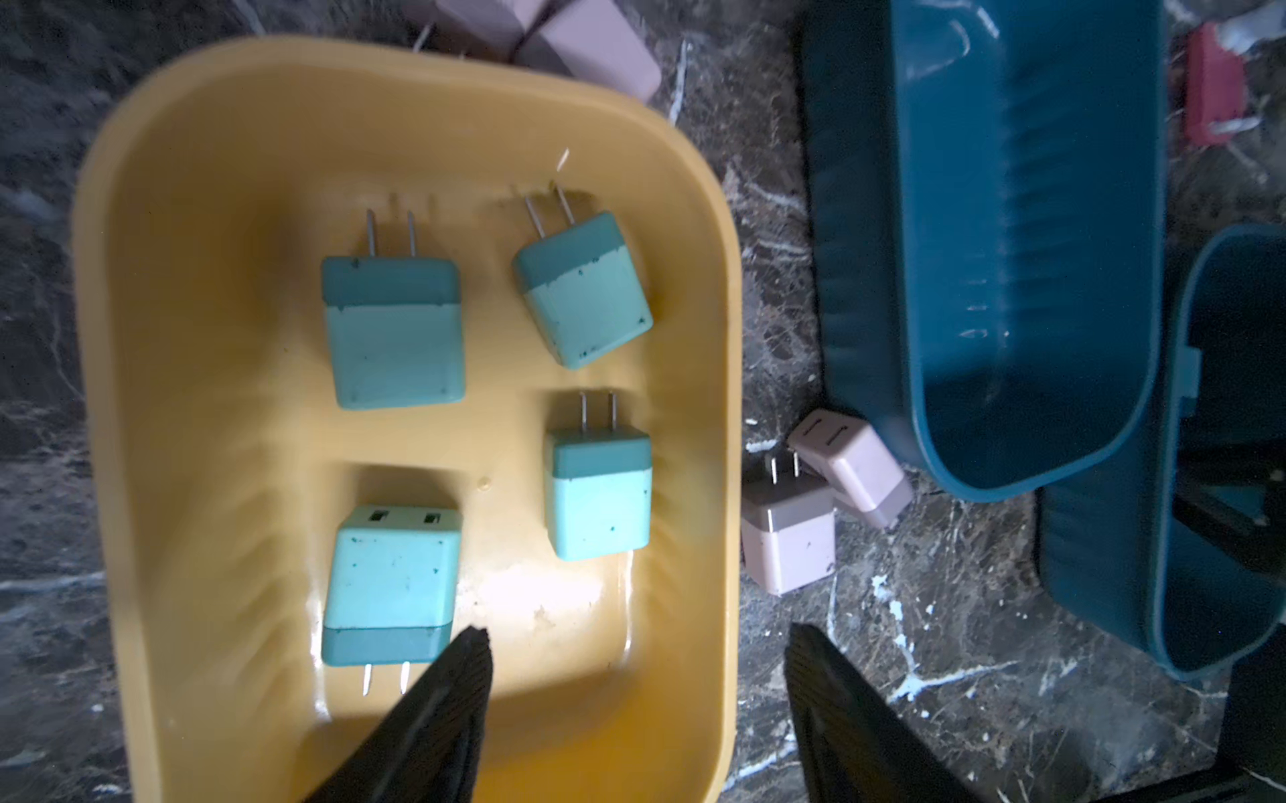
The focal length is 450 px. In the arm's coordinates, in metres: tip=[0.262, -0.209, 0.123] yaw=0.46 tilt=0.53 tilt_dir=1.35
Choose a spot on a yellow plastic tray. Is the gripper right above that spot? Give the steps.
Yellow plastic tray: at (243, 162)
Going straight down, the gripper lands at: (560, 518)
Offset right in the image ≈ -0.091 m
Offset up in the image ≈ 0.111 m
Image right, in the arm's axes = (cos(yaw), sin(yaw)) = (cos(0.46), sin(0.46)) = (0.896, 0.444)
Image up, in the arm's axes = (-sin(yaw), cos(yaw)) = (-0.444, 0.896)
Move = offset right × image right + offset up × image up = -0.091 × (0.896, 0.444) + 0.111 × (-0.444, 0.896) = (-0.131, 0.059) m
Target = tip + move = (0.262, -0.209) + (-0.131, 0.059) = (0.131, -0.150) m
Length of the move = √((-0.131)² + 0.059²) = 0.144 m
Lined up (within 0.02 m)? 0.144 ≥ 0.02, so no
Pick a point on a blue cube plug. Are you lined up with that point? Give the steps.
Blue cube plug: at (395, 327)
Going straight down, the gripper lands at: (560, 518)
Offset right in the image ≈ -0.053 m
Offset up in the image ≈ 0.068 m
Image right, in the arm's axes = (cos(yaw), sin(yaw)) = (cos(0.46), sin(0.46)) = (0.896, 0.444)
Image up, in the arm's axes = (-sin(yaw), cos(yaw)) = (-0.444, 0.896)
Move = offset right × image right + offset up × image up = -0.053 × (0.896, 0.444) + 0.068 × (-0.444, 0.896) = (-0.078, 0.037) m
Target = tip + move = (0.262, -0.209) + (-0.078, 0.037) = (0.184, -0.172) m
Length of the move = √((-0.078)² + 0.037²) = 0.086 m
Lined up (within 0.02 m)? 0.086 ≥ 0.02, so no
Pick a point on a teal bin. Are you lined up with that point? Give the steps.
Teal bin: at (1132, 570)
Going straight down, the gripper lands at: (560, 518)
Offset right in the image ≈ 0.316 m
Offset up in the image ≈ -0.055 m
Image right, in the arm's axes = (cos(yaw), sin(yaw)) = (cos(0.46), sin(0.46)) = (0.896, 0.444)
Image up, in the arm's axes = (-sin(yaw), cos(yaw)) = (-0.444, 0.896)
Move = offset right × image right + offset up × image up = 0.316 × (0.896, 0.444) + (-0.055) × (-0.444, 0.896) = (0.308, 0.091) m
Target = tip + move = (0.262, -0.209) + (0.308, 0.091) = (0.570, -0.118) m
Length of the move = √(0.308² + 0.091²) = 0.321 m
Lined up (within 0.02 m)? 0.321 ≥ 0.02, so no
